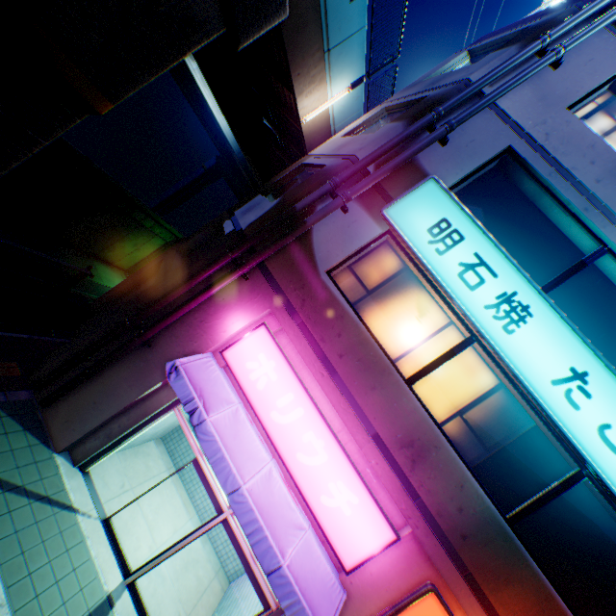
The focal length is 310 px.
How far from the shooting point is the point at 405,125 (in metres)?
6.79

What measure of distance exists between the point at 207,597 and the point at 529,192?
12.0 m

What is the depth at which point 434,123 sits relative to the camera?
670 cm

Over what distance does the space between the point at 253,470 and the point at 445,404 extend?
3.90m

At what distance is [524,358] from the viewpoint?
5449 millimetres

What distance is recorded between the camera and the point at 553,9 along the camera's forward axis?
25.3 feet

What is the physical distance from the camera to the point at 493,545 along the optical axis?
5047 mm

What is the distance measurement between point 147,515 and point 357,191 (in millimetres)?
8955

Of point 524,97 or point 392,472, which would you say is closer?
point 392,472

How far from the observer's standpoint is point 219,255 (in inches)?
268

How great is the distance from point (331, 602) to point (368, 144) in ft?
29.0

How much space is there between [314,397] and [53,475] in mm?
5392

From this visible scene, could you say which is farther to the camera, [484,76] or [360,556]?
[484,76]

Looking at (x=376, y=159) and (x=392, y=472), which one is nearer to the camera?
(x=392, y=472)

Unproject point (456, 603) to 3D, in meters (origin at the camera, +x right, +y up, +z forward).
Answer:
(2.51, -4.97, 5.19)

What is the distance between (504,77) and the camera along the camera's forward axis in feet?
21.9

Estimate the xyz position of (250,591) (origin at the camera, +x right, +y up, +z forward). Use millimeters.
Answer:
(-1344, -6651, 7227)

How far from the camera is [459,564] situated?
5.06m

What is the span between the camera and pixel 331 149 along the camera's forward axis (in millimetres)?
8656

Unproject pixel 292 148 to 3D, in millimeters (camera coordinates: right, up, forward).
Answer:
(-670, 6719, 12992)

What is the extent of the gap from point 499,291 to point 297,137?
10.3 metres
